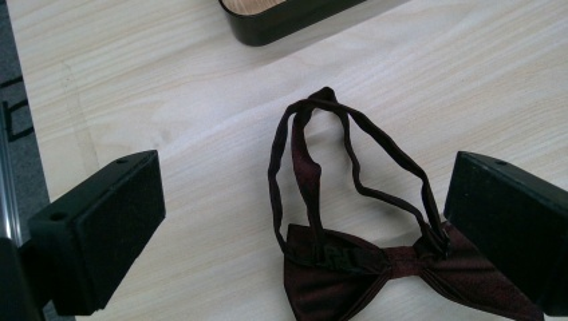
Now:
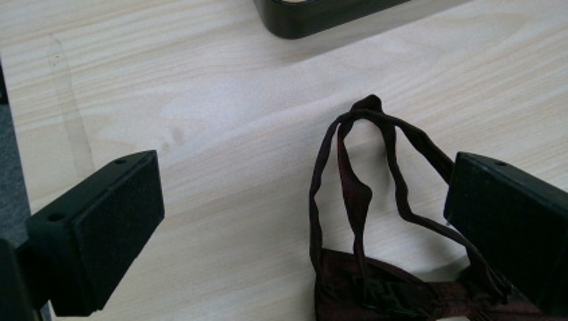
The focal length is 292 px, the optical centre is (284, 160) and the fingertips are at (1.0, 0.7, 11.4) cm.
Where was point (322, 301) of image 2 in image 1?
[287, 267]
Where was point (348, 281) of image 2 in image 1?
[310, 249]
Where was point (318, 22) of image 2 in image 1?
[281, 29]
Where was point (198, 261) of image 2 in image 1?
[186, 240]
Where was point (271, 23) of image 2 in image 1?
[239, 35]
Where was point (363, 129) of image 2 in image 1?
[324, 118]
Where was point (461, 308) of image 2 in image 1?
[409, 266]
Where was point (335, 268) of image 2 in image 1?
[301, 239]
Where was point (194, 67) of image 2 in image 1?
[178, 77]
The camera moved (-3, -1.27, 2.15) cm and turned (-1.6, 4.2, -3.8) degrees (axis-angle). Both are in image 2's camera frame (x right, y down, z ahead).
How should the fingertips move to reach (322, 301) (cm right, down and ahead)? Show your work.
In image 1: (287, 267)
Lens distortion: small
With the camera's turn undone = (287, 267) rotated by (1.6, -4.2, 3.8) degrees = (259, 257)
Parallax in x = 259 − 322 = -63 px
Pixels from centre = 259 − 284 = -25 px
Depth = (focal length × move right − pixels from centre × move ahead) / parallax = (292 × (-3) − (-25) × 2.15) / (-63) = (-876 − (-53.75)) / (-63) = -822.25 / (-63) = 13.1 cm
Right of the camera = (x − centre x) × depth / focal length = (322 − 284) × 13.1 / 292 = 1.7 cm
Down from the camera = (y − centre y) × depth / focal length = (301 − 160) × 13.1 / 292 = 6.3 cm
Offset = (right, down, depth) − fingertips = (1.7, 6.3, 13.1) − (1.0, 0.7, 11.4) = (0.7, 5.6, 1.7) cm
Would the fingertips close on that exact spot? no
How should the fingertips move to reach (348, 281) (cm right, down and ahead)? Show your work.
In image 1: (310, 249)
Lens distortion: small
With the camera's turn undone = (310, 249) rotated by (1.6, -4.2, 3.8) degrees = (283, 241)
Parallax in x = 283 − 348 = -65 px
Pixels from centre = 283 − 284 = -1 px
Depth = (focal length × move right − pixels from centre × move ahead) / parallax = (292 × (-3) − (-1) × 2.15) / (-65) = (-876 − (-2.15)) / (-65) = -873.85 / (-65) = 13.4 cm
Right of the camera = (x − centre x) × depth / focal length = (348 − 284) × 13.4 / 292 = 2.9 cm
Down from the camera = (y − centre y) × depth / focal length = (281 − 160) × 13.4 / 292 = 5.6 cm
Offset = (right, down, depth) − fingertips = (2.9, 5.6, 13.4) − (1.0, 0.7, 11.4) = (1.9, 4.9, 2.0) cm
Would the fingertips close on that exact spot? no
